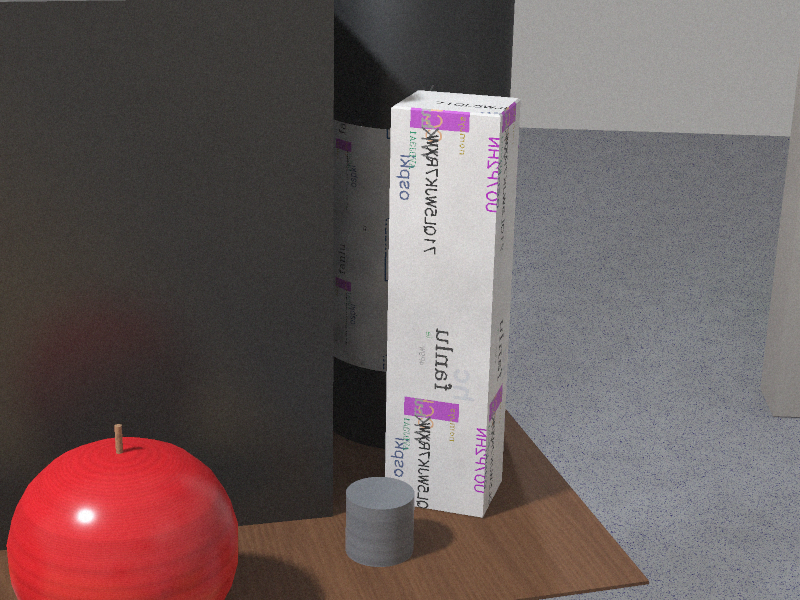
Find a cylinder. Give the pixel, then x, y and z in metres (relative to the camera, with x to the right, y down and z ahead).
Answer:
(379, 521), at (-0.008, 0.088, 0.537)

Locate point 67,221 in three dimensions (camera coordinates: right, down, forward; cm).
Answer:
(-12.6, -3.0, 51.2)

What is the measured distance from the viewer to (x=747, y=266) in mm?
3627

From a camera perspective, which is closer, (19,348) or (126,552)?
(126,552)

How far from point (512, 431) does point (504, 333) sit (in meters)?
0.100

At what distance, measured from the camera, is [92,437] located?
0.543 metres

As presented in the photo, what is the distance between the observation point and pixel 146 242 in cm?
52.2

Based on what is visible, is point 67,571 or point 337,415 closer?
point 67,571

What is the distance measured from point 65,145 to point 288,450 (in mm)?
157

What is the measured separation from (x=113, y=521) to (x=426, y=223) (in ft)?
0.585

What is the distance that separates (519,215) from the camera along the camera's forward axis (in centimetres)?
404.6

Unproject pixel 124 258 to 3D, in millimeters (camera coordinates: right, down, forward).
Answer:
(-106, -16, 522)

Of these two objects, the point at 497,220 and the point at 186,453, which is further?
the point at 497,220

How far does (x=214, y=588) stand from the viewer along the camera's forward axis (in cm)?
46.5

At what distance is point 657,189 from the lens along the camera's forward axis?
435.6 cm

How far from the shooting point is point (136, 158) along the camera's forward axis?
0.510 metres

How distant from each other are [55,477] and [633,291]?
3.041m

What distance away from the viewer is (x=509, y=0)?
0.597m
